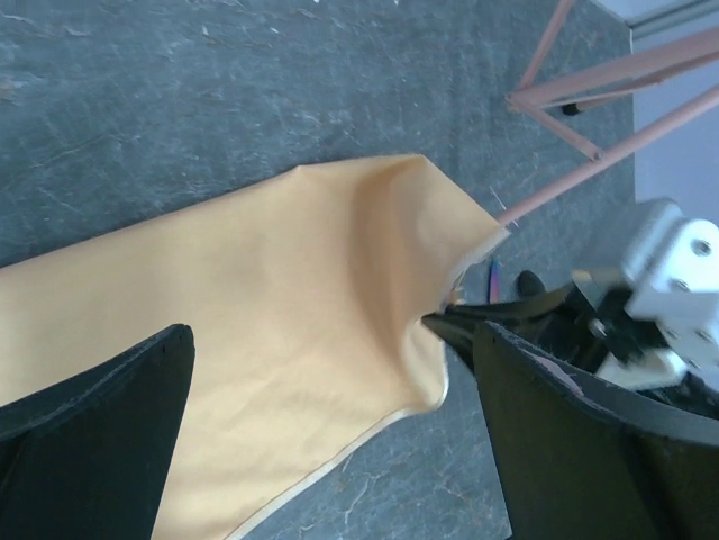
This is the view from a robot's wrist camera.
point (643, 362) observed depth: 7.3 inches
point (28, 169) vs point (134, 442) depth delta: 6.7 inches
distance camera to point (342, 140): 16.6 inches
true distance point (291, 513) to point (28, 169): 12.2 inches
